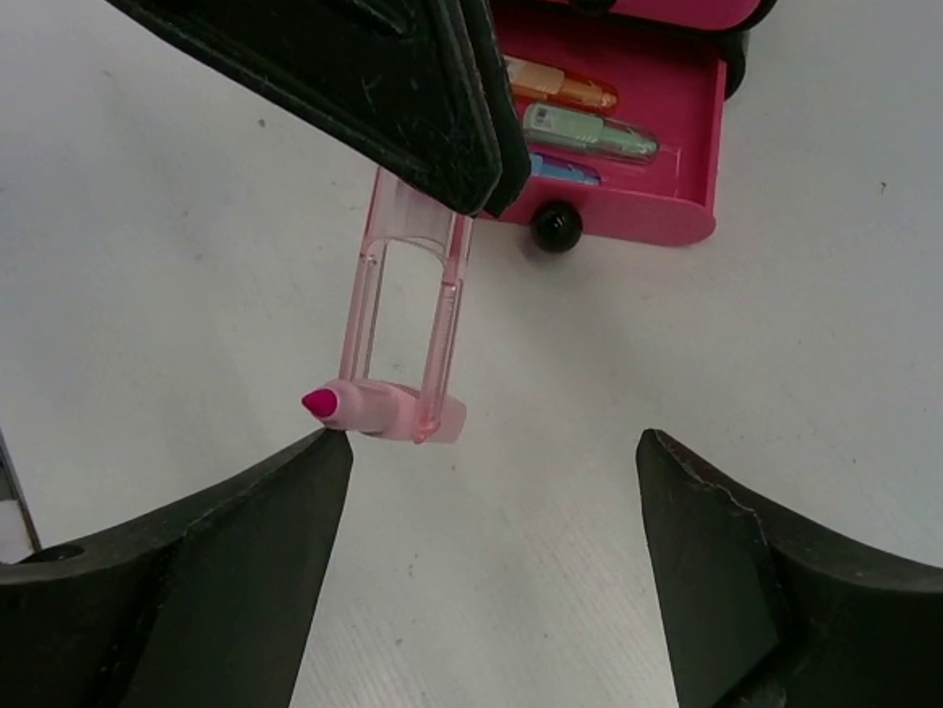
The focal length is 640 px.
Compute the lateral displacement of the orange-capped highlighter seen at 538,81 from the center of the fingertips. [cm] 1.7 cm right
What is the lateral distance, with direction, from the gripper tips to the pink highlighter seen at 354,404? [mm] 27 mm left
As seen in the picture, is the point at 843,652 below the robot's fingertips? yes
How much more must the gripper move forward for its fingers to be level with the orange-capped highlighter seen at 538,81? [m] about 0.315 m
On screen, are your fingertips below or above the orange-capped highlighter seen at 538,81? below
